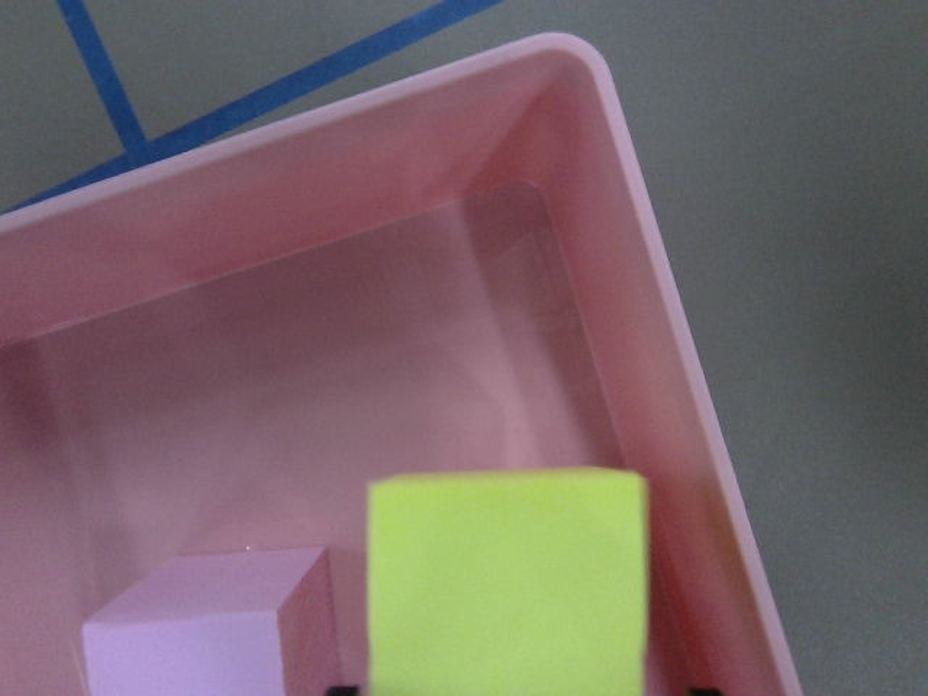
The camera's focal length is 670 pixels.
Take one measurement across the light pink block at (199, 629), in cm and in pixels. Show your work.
Real size ≈ 8.5 cm
Edge pixels: (83, 637), (332, 620)
Size in the image = √((332 - 83)² + (637 - 620)²) = 250 px
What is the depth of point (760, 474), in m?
0.261
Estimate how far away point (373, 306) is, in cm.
26.4
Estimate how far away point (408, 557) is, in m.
0.142
